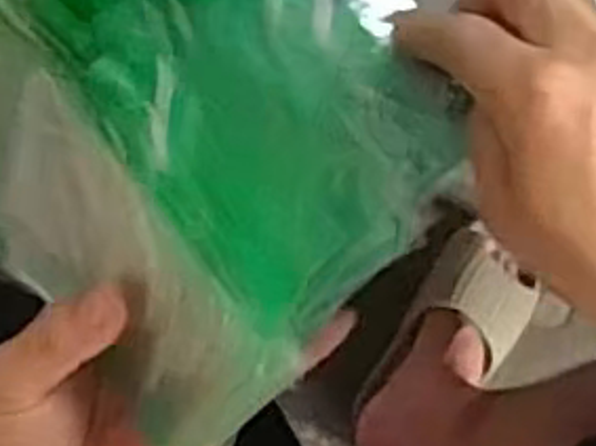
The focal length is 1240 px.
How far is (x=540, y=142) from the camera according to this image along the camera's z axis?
14.51 inches

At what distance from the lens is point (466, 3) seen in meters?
0.41

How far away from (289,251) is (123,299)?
5.8cm

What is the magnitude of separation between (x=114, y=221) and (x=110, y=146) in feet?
0.09

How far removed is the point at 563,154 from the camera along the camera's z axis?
36.5cm

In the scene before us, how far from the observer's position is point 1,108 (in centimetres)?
41.2

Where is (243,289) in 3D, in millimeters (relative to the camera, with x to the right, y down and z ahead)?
(-17, 20, 381)

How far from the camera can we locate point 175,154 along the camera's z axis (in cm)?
38.2

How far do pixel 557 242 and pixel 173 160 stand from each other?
12.0 centimetres

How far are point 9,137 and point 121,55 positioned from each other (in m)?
0.06

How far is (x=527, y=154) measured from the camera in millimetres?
373

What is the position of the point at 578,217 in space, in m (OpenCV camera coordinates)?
(0.084, -0.002, 0.367)

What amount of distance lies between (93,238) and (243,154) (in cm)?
6.3

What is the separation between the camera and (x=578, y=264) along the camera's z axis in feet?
1.22

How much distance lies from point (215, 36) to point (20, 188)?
0.08m

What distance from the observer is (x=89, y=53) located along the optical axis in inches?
14.93

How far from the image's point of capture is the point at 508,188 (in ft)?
1.25

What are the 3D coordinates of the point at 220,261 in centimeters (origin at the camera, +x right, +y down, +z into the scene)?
(-2.4, 1.2, 37.9)
